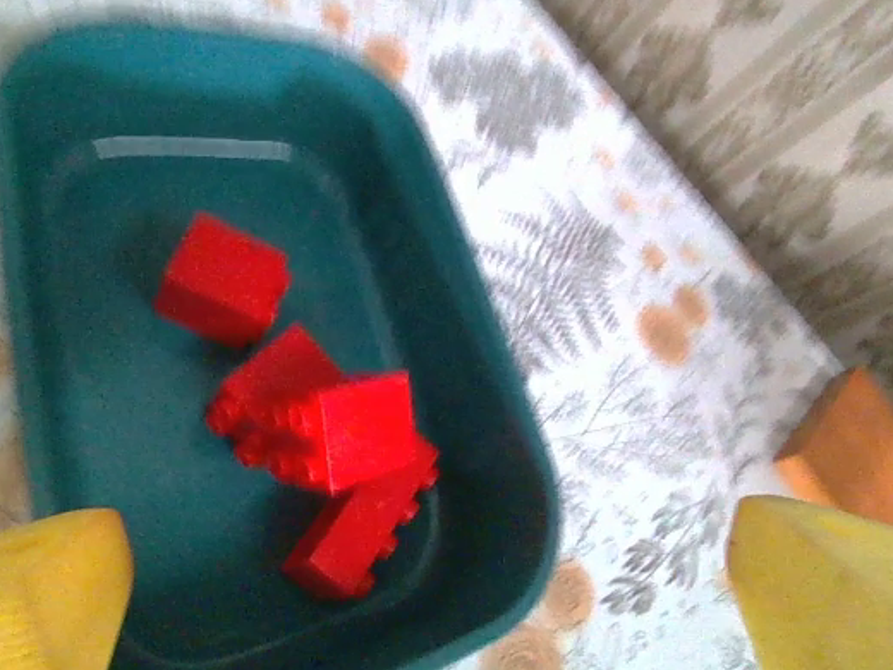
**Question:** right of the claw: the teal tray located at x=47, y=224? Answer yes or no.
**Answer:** No.

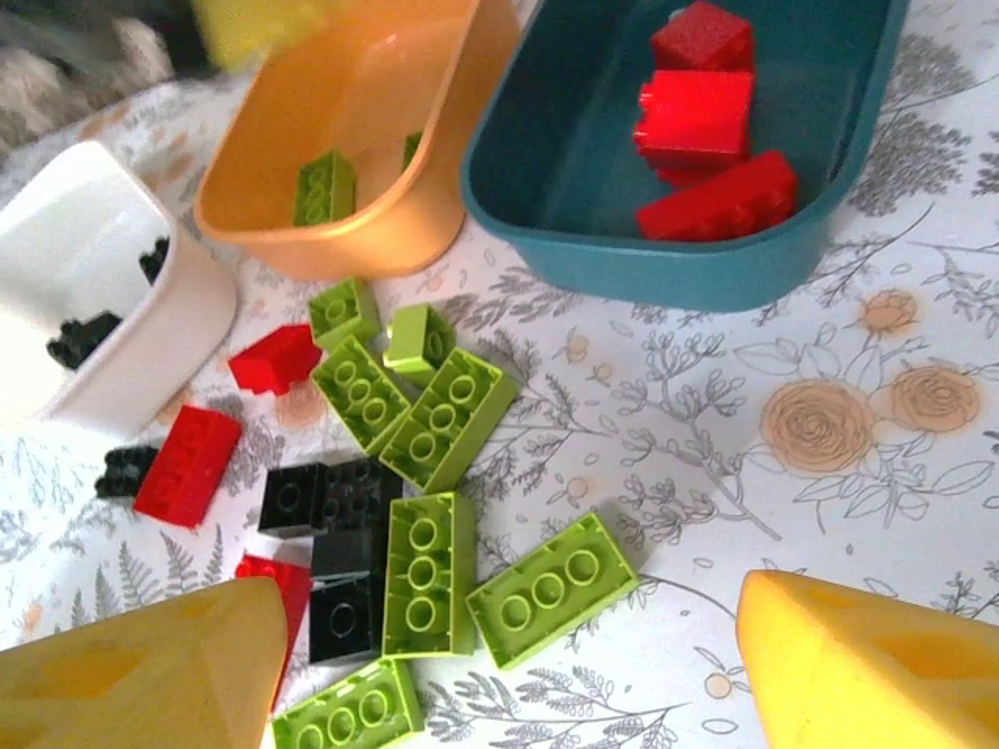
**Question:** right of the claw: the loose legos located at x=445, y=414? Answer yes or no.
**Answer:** No.

